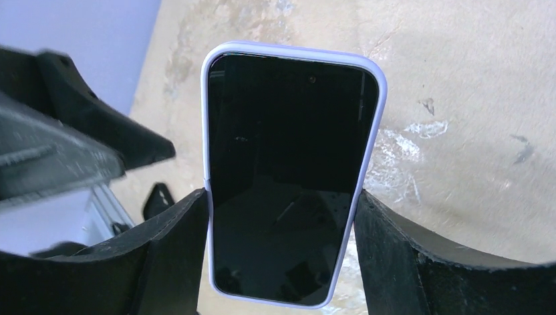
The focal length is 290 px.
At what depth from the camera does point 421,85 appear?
0.782ft

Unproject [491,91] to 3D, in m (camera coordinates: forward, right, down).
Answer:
(0.206, 0.155, -0.048)

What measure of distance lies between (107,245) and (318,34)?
295 mm

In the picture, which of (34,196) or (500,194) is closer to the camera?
(34,196)

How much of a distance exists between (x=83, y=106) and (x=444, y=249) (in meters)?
0.233

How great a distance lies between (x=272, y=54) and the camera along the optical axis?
111 mm

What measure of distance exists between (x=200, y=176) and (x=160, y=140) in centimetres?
22.2

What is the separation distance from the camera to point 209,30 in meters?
0.452

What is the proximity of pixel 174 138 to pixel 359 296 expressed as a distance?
1.210 ft

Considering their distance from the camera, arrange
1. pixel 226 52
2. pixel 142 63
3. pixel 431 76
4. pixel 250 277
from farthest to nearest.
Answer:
1. pixel 142 63
2. pixel 431 76
3. pixel 250 277
4. pixel 226 52

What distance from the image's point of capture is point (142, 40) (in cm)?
63.0

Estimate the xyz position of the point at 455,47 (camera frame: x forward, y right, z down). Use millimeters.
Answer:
(224, 140, -86)

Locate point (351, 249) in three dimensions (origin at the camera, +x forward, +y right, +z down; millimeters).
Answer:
(262, 67, 84)

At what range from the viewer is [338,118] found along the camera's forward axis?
0.386 feet

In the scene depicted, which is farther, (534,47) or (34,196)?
(534,47)

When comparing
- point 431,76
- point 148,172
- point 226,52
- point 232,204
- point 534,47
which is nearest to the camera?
point 226,52

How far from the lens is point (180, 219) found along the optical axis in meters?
0.104

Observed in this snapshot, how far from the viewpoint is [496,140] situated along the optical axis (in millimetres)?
200

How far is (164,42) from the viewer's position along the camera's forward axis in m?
0.546

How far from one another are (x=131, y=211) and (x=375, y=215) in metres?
0.554

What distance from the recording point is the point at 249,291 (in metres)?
0.169

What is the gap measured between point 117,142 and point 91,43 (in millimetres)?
496
